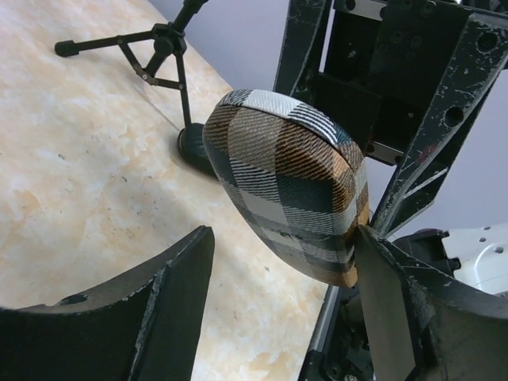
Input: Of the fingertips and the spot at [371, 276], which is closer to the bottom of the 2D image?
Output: the spot at [371, 276]
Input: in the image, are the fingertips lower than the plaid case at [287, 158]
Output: yes
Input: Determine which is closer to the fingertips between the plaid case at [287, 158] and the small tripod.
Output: plaid case
